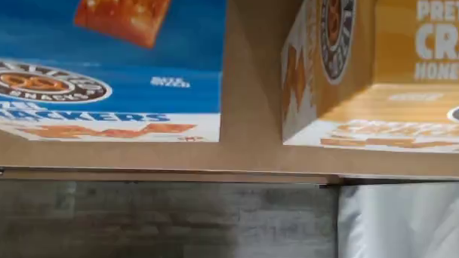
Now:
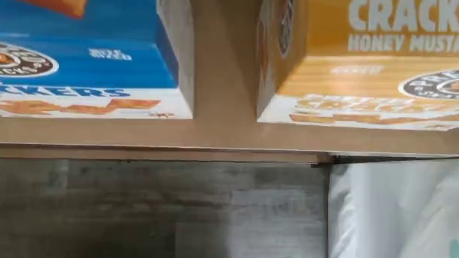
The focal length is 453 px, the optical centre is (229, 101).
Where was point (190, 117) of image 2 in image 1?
[217, 140]
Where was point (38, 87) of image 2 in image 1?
[81, 113]
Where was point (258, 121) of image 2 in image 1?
[284, 143]
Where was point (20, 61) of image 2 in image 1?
[75, 88]
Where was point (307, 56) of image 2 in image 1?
[373, 84]
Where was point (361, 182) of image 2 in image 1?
[372, 204]
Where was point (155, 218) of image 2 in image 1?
[163, 240]
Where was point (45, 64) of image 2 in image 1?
[99, 91]
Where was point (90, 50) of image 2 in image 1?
[153, 78]
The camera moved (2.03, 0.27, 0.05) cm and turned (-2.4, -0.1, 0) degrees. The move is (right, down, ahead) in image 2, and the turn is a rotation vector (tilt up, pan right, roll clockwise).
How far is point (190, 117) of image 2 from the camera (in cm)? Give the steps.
Same point in image 1: (217, 140)
Lens distortion: small
Without the rotation = (217, 140) rotated by (2.4, 0.1, 0) degrees = (218, 121)
Disparity in x = 218 - 190 = 28 px
Pixels from centre = 218 - 229 = -11 px
Depth = (focal length * move right - pixels from centre * move ahead) / disparity = (453 * 2.03 - (-11) * 0.05) / 28 = (919.59 - (-0.55)) / 28 = 920.14 / 28 = 32.9 cm
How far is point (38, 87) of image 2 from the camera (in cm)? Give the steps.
Same point in image 1: (81, 113)
Lens distortion: small
Without the rotation = (81, 113) rotated by (2.4, 0.1, 0) degrees = (82, 94)
Disparity in x = 82 - 38 = 44 px
Pixels from centre = 82 - 229 = -147 px
Depth = (focal length * move right - pixels from centre * move ahead) / disparity = (453 * 2.03 - (-147) * 0.05) / 44 = (919.59 - (-7.35)) / 44 = 926.94 / 44 = 21.1 cm
